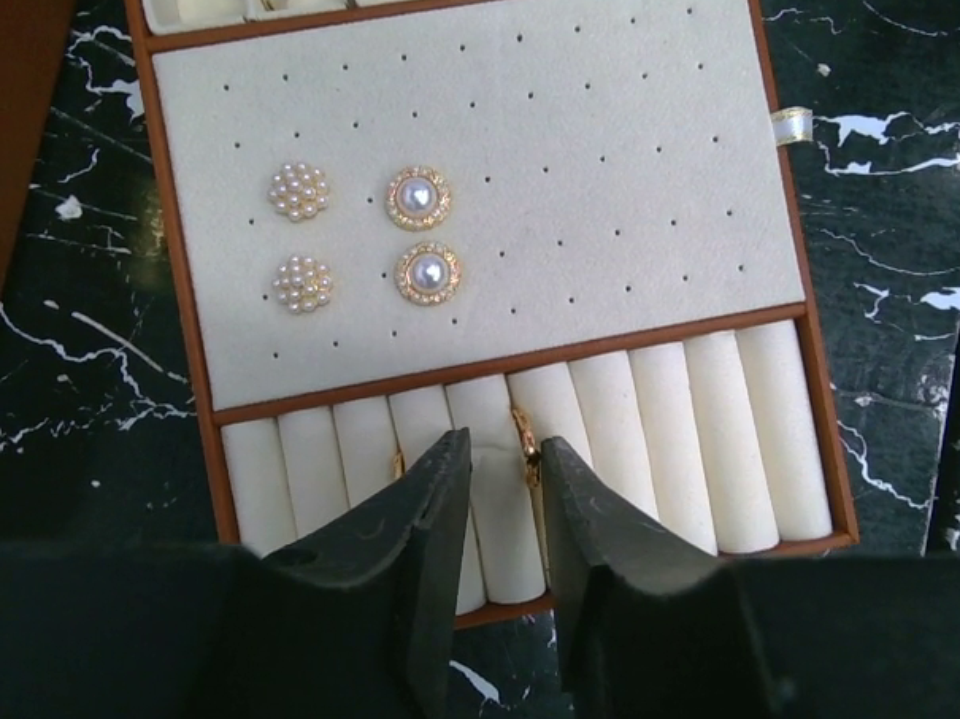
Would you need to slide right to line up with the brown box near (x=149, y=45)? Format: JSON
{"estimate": false}
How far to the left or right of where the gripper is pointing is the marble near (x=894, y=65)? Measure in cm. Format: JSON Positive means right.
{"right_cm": 11.6}
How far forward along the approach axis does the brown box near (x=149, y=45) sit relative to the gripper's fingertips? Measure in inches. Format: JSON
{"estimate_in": 2.9}
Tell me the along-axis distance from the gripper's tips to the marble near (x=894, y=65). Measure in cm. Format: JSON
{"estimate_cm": 10.7}
